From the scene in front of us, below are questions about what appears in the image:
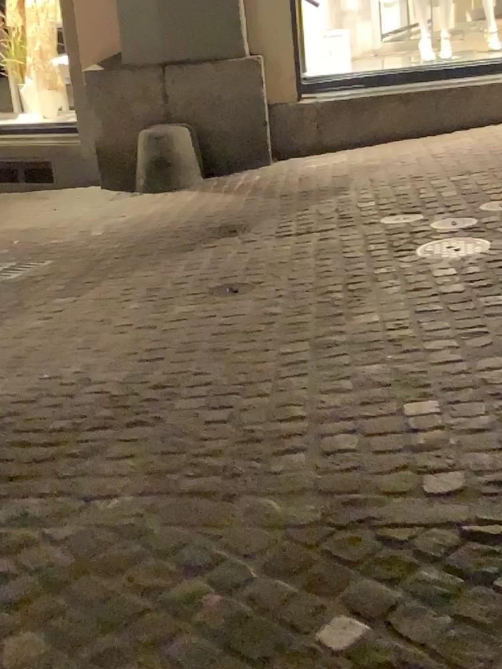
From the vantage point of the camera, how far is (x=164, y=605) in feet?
6.91

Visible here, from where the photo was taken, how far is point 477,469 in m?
2.44

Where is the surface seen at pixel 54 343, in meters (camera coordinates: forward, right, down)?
(3.87, -0.71, 0.03)

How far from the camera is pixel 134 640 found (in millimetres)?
2016

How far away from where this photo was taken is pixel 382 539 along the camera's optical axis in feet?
7.25

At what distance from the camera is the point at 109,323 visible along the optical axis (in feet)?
13.2

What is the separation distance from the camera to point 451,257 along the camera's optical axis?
4180mm

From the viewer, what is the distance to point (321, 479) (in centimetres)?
250

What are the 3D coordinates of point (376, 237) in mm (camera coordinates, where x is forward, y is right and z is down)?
(4686, 553, -427)

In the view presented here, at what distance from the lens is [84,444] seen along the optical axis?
2895 mm

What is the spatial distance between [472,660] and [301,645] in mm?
301

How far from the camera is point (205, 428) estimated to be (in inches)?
113

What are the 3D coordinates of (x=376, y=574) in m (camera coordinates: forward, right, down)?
(2.10, 0.24, 0.47)
